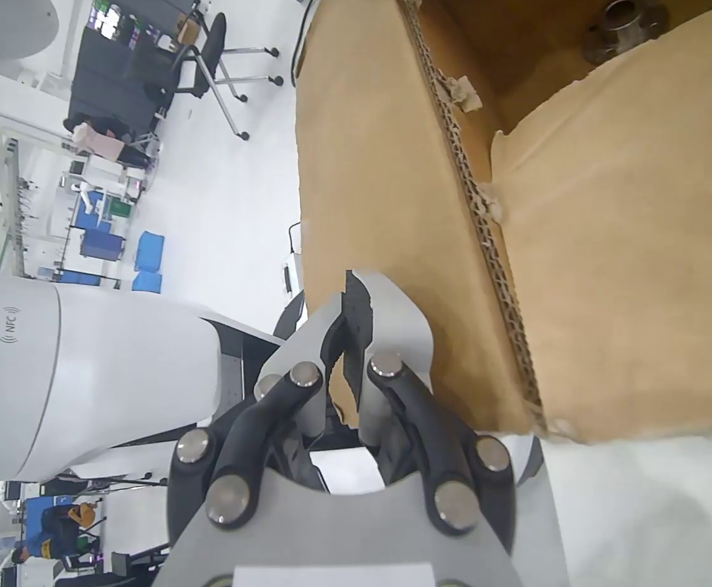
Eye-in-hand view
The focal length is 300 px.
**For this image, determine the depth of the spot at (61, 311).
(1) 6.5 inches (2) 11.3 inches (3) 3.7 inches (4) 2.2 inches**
2

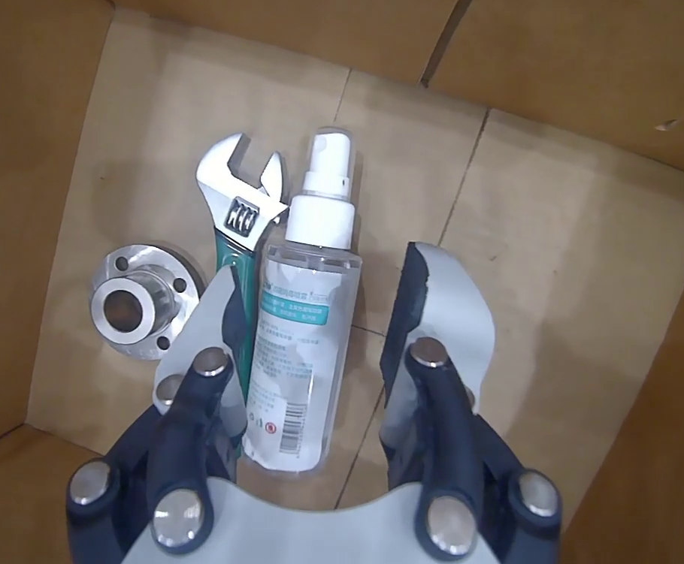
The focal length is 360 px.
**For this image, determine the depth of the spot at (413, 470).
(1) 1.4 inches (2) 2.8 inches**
2

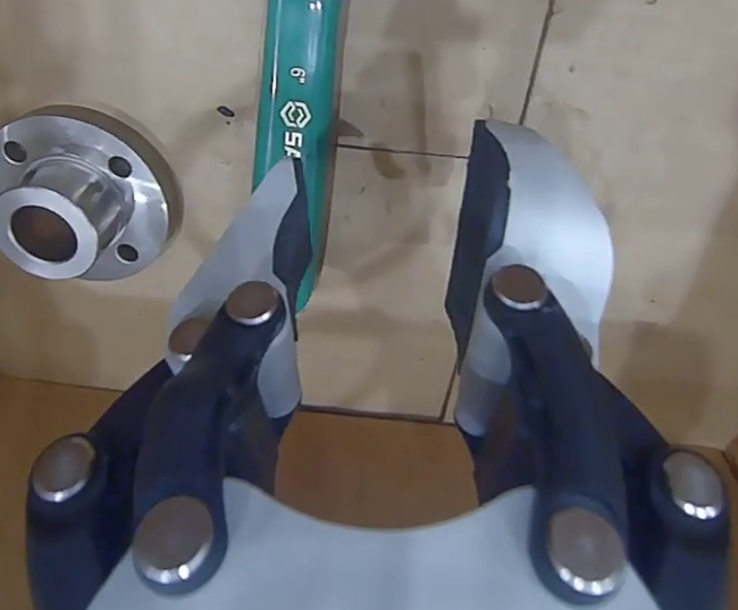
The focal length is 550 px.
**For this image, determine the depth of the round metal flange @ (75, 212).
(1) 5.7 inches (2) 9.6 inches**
1

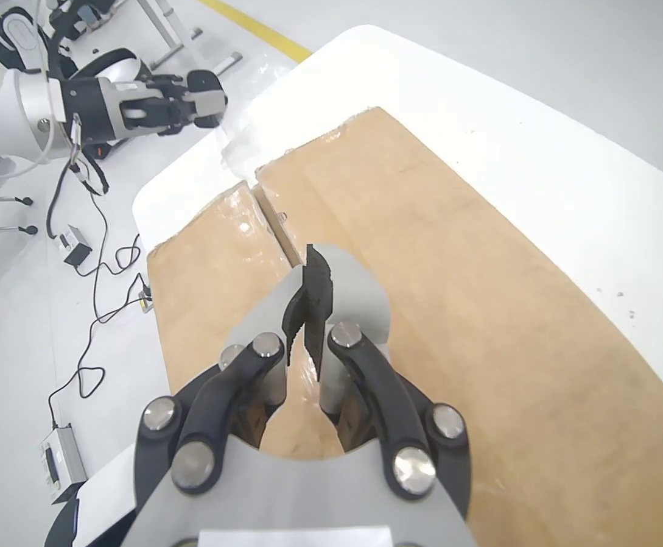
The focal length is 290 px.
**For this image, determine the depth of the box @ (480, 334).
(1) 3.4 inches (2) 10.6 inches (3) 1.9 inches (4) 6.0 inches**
4

